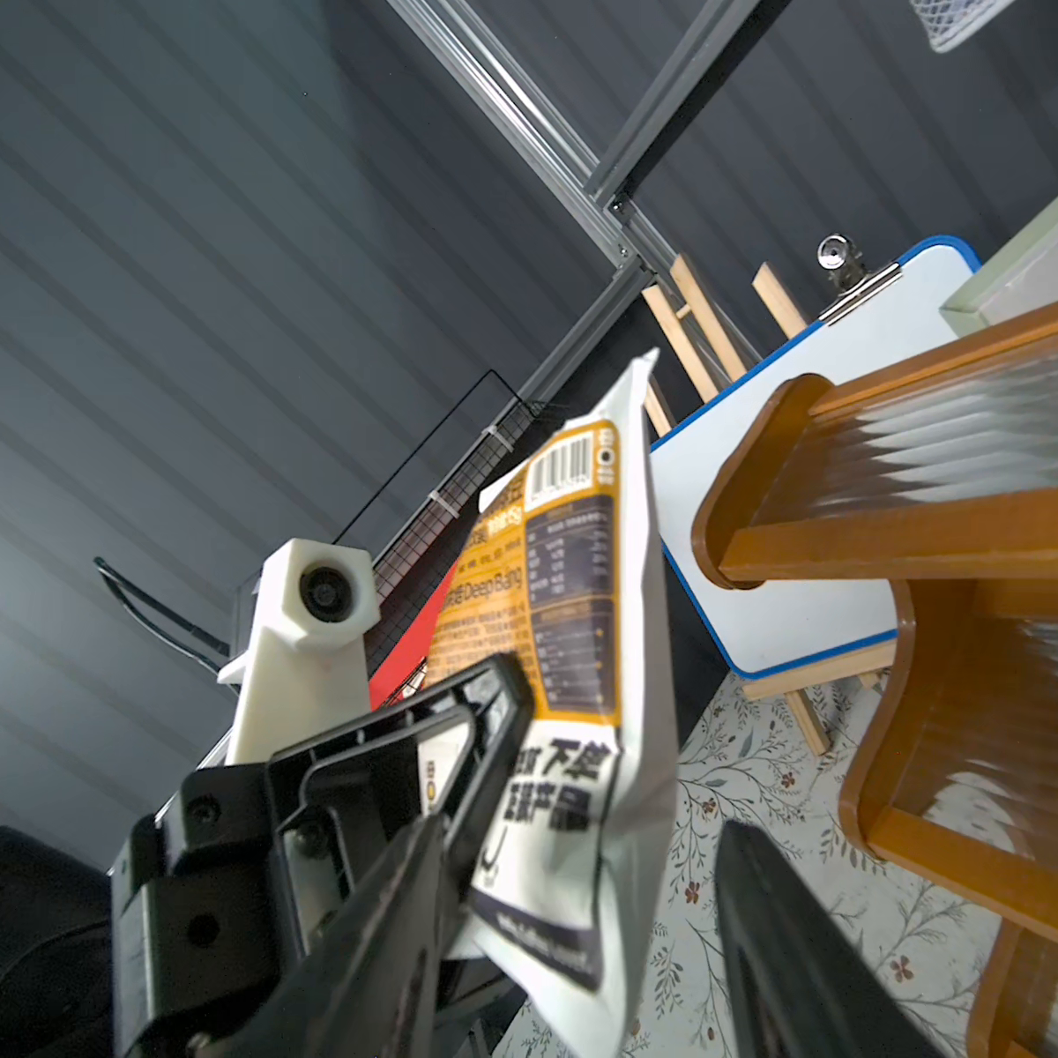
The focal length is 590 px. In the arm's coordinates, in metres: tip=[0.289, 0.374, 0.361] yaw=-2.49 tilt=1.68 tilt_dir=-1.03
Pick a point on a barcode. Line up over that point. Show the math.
Barcode: at (562, 472)
Spot straight below the gripper: (590, 856)
Error right in the image ~ 0.032 m (as if seen from straight overhead; perspective puts the point's pixel left of the landing spot)
Error up in the image ~ 0.031 m
Image right, in the arm's axes = (cos(yaw), sin(yaw)) = (cos(-2.49), sin(-2.49)) = (-0.795, -0.606)
Image up, in the arm's axes = (-sin(yaw), cos(yaw)) = (0.606, -0.795)
Move = error right * image right + error up * image up = 0.032 * (-0.795, -0.606) + 0.031 * (0.606, -0.795) = (-0.007, -0.044) m
New position = tip + move = (0.289, 0.374) + (-0.007, -0.044) = (0.282, 0.330) m
Length of the move = sqrt((-0.007)**2 + (-0.044)**2) = 0.045 m
Already lined up (within 0.02 m)? 0.045 >= 0.02, so no
